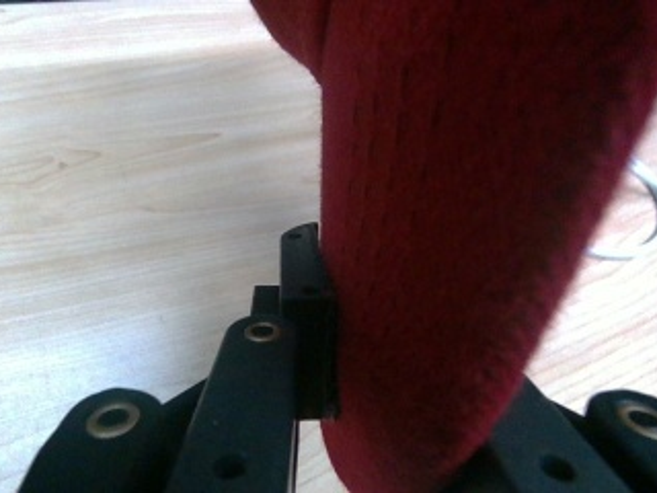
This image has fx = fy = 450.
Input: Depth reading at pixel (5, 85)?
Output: 26.6 centimetres
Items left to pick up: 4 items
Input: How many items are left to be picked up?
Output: There are 4 items left to be picked up.
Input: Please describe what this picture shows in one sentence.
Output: A black mechanical gripper holds a piece of dark red fabric above a light wood-grained surface, with part of a shiny curved object visible at the right edge.
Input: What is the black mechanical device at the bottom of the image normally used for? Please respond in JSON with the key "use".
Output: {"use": "gripping and holding objects"}
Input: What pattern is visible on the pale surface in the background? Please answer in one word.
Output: Woodgrain
